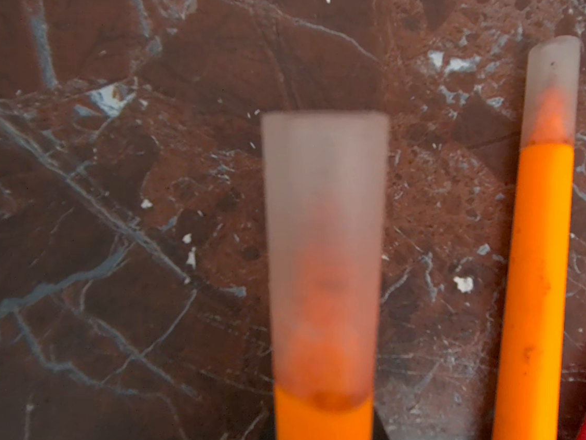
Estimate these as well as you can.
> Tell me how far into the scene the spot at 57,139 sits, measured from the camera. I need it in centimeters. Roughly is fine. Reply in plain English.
That's 11 cm.
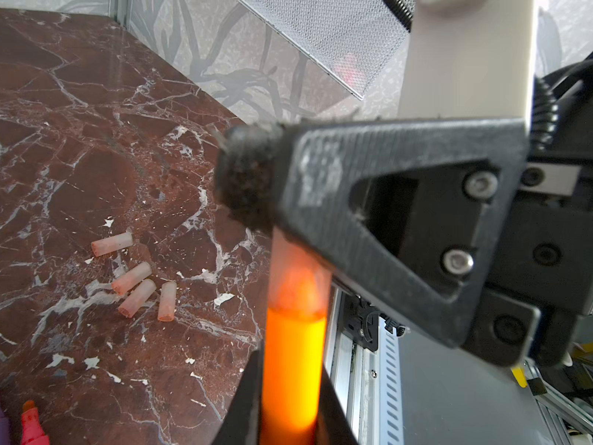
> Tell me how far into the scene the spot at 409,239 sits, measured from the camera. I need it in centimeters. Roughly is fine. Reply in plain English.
That's 8 cm.
